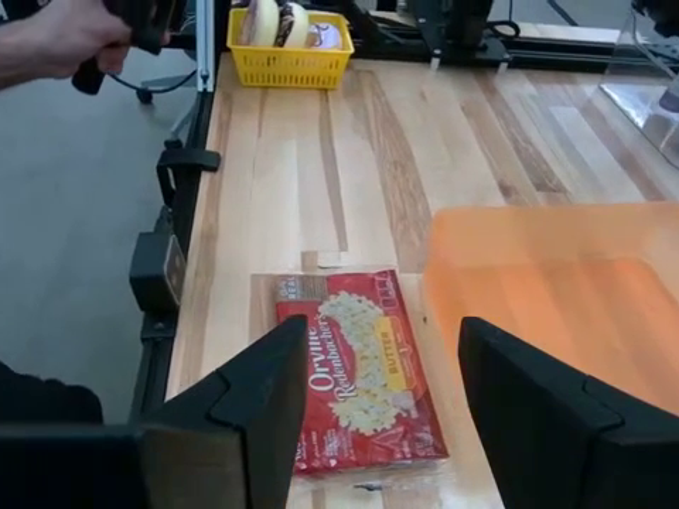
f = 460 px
viewer distance to the packet at column 350, row 369 (centimetres)	32.8
closer: the point at column 468, row 64 or the point at column 596, row 248	point at column 596, row 248
depth to the point at column 198, row 41 (centimetres)	57.4
